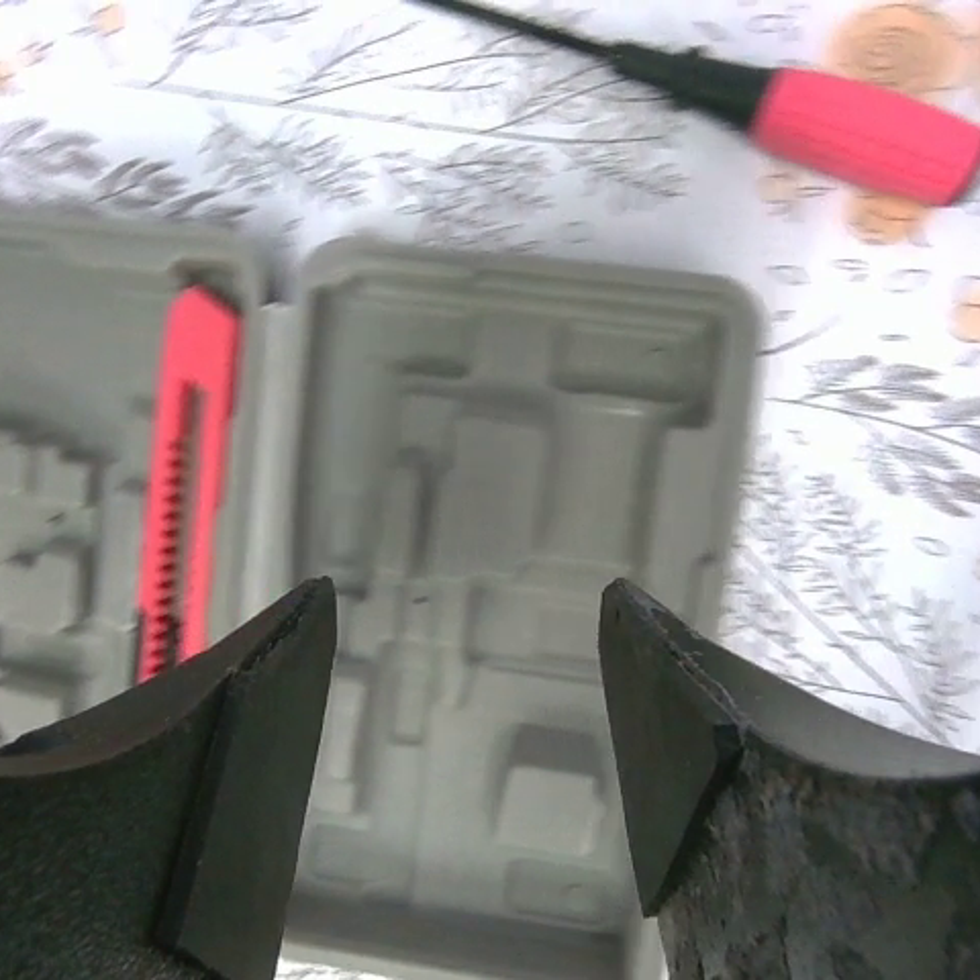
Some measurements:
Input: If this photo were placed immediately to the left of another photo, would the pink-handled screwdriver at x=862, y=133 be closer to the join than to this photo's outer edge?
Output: yes
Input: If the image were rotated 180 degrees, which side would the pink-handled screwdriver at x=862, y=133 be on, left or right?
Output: left
